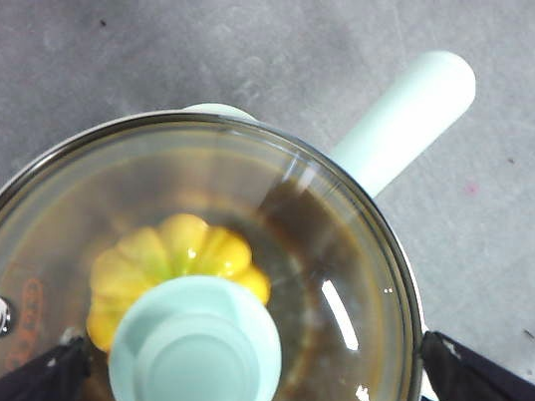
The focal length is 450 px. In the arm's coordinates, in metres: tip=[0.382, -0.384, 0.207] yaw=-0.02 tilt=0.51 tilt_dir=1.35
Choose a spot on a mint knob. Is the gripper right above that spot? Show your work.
Mint knob: pixel (194, 359)
Going straight down, the gripper lands at: (261, 348)
Gap right in the picture ~ -0.018 m
Gap up in the picture ~ 0.000 m
Picture right, in the arm's axes = (cos(yaw), sin(yaw)) = (cos(-0.02), sin(-0.02)) = (1.000, -0.020)
Picture up, in the arm's axes = (-sin(yaw), cos(yaw)) = (0.020, 1.000)
Move = gap right * picture right + gap up * picture up = -0.018 * (1.000, -0.020) + 0.000 * (0.020, 1.000) = (-0.018, 0.000) m
New position = tip + move = (0.382, -0.384) + (-0.018, 0.000) = (0.364, -0.384) m
Length of the move = sqrt((-0.018)**2 + 0.000**2) = 0.018 m
Lined up (within 0.02 m)? 0.018 < 0.02, so yes
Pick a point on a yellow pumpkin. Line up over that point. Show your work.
Yellow pumpkin: pixel (179, 254)
Going straight down, the gripper lands at: (261, 348)
Gap right in the picture ~ -0.025 m
Gap up in the picture ~ 0.029 m
Picture right, in the arm's axes = (cos(yaw), sin(yaw)) = (cos(-0.02), sin(-0.02)) = (1.000, -0.020)
Picture up, in the arm's axes = (-sin(yaw), cos(yaw)) = (0.020, 1.000)
Move = gap right * picture right + gap up * picture up = -0.025 * (1.000, -0.020) + 0.029 * (0.020, 1.000) = (-0.024, 0.030) m
New position = tip + move = (0.382, -0.384) + (-0.024, 0.030) = (0.358, -0.354) m
Length of the move = sqrt((-0.024)**2 + 0.030**2) = 0.038 m
Already lined up (within 0.02 m)? 0.038 >= 0.02, so no
